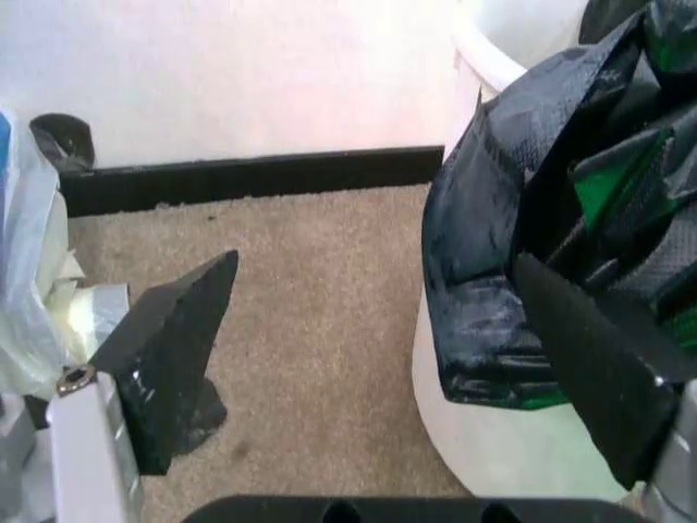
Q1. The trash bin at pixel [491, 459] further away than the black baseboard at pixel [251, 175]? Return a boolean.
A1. False

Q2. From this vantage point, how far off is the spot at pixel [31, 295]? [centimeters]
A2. 30.0

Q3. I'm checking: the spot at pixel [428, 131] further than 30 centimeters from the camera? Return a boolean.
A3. True

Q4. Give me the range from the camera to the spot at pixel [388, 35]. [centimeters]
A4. 48.0

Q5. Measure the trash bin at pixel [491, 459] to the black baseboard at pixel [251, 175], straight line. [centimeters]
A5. 42.4

